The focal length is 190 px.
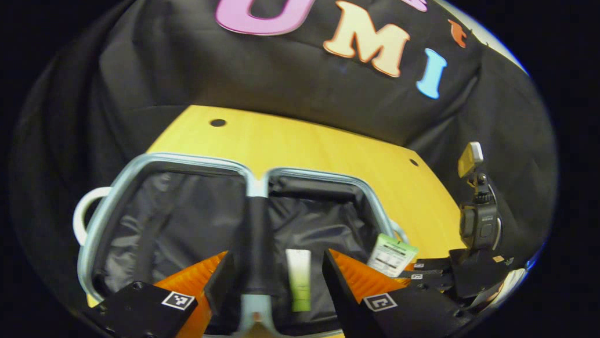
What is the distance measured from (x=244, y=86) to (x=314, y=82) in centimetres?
23.2

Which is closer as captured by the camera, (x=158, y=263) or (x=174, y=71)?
(x=158, y=263)

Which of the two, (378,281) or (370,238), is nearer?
(378,281)

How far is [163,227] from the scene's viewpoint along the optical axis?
0.202m

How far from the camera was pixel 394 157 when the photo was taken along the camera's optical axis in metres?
0.699

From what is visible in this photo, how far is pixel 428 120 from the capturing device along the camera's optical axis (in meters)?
0.729

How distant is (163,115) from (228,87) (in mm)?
275

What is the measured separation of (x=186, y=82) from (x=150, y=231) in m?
0.550

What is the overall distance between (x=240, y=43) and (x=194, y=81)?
209 mm

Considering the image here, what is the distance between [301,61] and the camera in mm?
498

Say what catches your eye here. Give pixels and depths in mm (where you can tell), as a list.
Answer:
- green-and-white tube (298, 278): 220 mm
- wooden table (317, 147): 561 mm
- small suitcase (102, 229)

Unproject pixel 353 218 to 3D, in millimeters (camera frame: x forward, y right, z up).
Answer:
(346, 108, -110)

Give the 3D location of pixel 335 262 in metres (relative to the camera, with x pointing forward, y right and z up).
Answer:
(0.110, 0.026, -0.071)

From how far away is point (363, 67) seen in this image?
20.74 inches

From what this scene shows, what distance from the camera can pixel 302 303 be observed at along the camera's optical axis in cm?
18.9

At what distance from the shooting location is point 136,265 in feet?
0.448

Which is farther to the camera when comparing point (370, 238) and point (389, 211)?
point (389, 211)

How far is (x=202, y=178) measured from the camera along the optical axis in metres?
0.291
